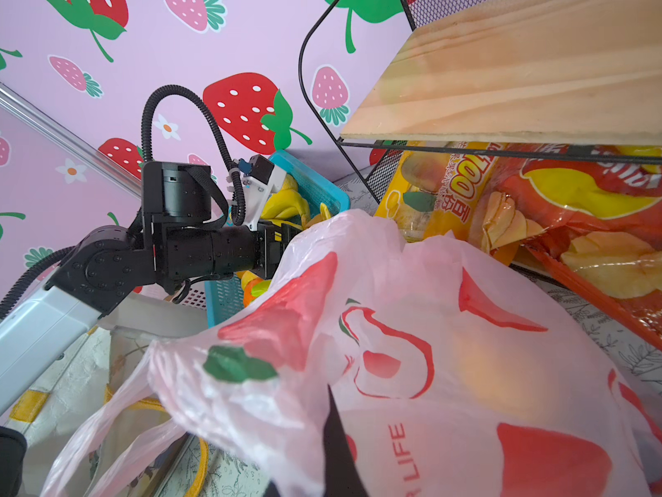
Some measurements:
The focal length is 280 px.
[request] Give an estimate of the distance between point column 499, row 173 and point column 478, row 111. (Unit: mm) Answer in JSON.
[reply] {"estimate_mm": 50}
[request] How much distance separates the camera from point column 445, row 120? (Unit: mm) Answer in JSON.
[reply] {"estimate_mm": 211}
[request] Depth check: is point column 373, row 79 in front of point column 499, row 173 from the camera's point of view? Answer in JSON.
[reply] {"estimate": false}
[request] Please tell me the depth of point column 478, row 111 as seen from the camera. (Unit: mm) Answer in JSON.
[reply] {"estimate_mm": 195}
